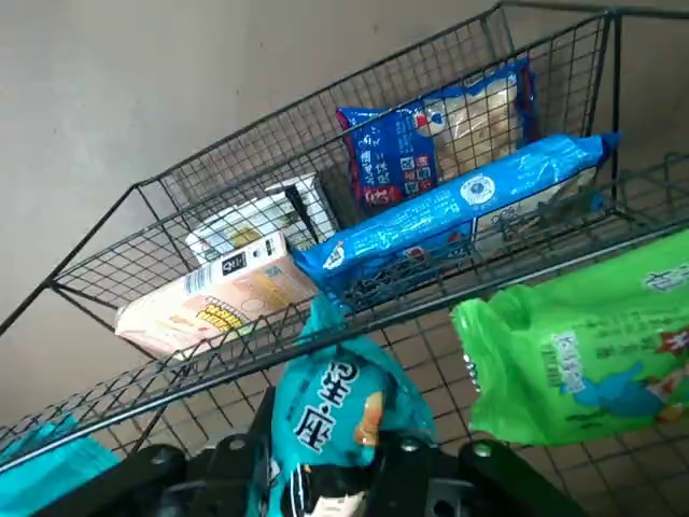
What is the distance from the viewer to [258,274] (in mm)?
310

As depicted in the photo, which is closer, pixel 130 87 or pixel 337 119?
pixel 337 119

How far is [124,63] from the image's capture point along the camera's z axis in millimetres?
454

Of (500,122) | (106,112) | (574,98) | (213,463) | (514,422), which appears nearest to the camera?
(213,463)

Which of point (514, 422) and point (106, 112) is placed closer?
point (514, 422)

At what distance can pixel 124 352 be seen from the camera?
0.583 m

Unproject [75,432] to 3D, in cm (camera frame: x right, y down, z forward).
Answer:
(-8.9, 5.7, 13.6)

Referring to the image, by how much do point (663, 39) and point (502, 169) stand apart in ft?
0.973

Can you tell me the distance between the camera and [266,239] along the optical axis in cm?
31.3

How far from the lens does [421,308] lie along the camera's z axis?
0.353 feet

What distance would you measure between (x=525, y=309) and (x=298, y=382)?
6.7cm

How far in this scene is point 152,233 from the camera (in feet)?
1.701

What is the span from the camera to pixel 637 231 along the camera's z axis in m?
0.092

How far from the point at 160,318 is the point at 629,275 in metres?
0.305

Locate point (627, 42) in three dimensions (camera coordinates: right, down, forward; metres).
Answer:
(0.283, -0.220, 0.417)

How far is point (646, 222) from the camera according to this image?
92mm

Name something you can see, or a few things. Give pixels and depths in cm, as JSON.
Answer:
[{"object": "teal chips bag", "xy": [322, 415], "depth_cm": 11.2}, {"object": "green bag", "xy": [580, 360], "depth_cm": 10.8}, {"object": "boxed snack", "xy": [206, 303], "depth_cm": 31.9}, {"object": "long blue packet", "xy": [452, 215], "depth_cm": 28.2}, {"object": "blue-and-white bag", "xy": [430, 136], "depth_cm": 40.4}]

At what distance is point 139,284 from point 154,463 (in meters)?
0.500
